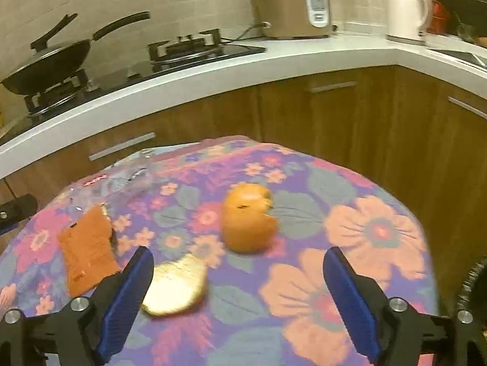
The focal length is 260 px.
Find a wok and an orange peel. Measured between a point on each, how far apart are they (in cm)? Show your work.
Wok: pixel (47, 67), depth ≈ 48.9 cm
Orange peel: pixel (248, 217), depth ≈ 23.1 cm
Offset across the image ≈ 61.6 cm
Depth offset = 48.9 − 23.1 = 25.8 cm
Distance = √(offset across the image² + depth offset²) = √(61.6² + 25.8²) = 66.8 cm
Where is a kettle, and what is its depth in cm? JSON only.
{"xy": [406, 9], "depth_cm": 59.8}
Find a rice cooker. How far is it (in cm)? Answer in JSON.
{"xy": [292, 6], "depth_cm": 68.0}
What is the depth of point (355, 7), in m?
0.944
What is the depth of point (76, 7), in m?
0.654
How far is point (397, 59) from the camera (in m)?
0.583
